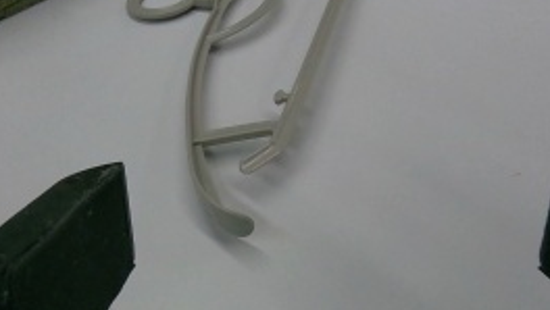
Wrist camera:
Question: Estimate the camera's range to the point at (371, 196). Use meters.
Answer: Maybe 0.245 meters.

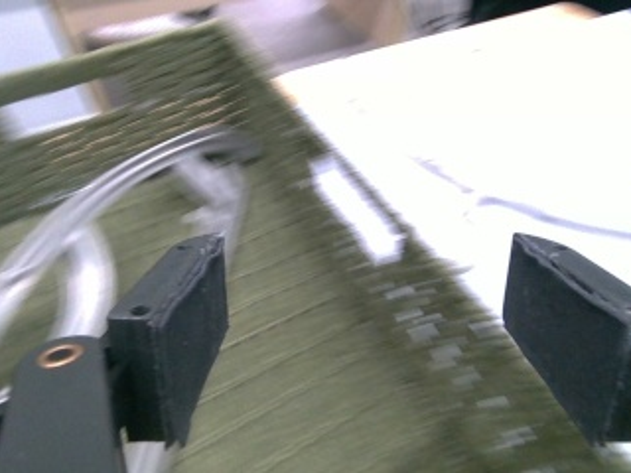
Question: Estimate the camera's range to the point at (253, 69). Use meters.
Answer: Maybe 0.291 meters.

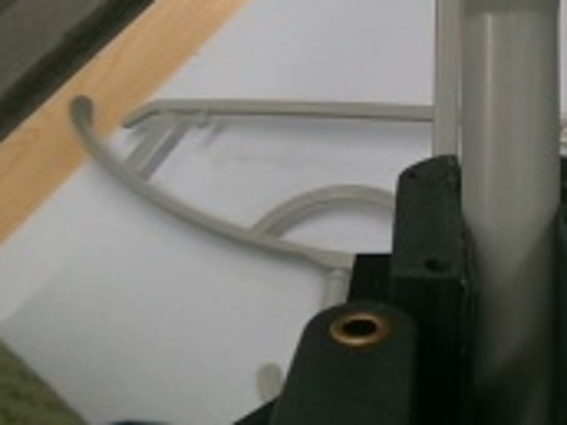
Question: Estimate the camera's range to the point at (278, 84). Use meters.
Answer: Maybe 0.485 meters.

